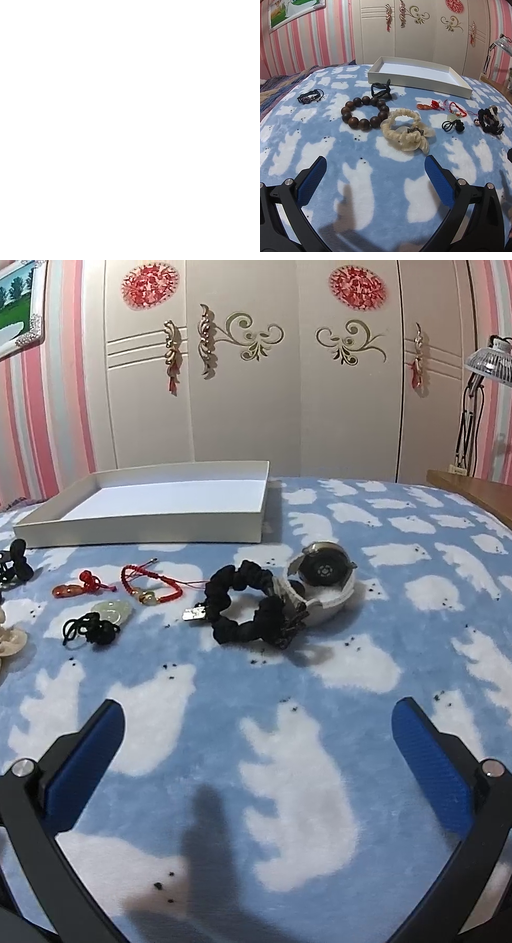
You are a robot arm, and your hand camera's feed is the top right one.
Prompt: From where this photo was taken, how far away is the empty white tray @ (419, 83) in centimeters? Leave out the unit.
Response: 31.8

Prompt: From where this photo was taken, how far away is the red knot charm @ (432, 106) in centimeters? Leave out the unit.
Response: 26.3

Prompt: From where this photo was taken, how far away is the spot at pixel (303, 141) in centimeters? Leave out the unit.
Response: 17.4

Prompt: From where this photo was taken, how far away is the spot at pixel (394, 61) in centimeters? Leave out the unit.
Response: 49.5

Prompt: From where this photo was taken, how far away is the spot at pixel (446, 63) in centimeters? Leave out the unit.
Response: 106.2

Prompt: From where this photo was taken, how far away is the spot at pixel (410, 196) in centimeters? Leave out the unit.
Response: 12.8

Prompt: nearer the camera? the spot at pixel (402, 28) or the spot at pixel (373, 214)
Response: spot at pixel (373, 214)

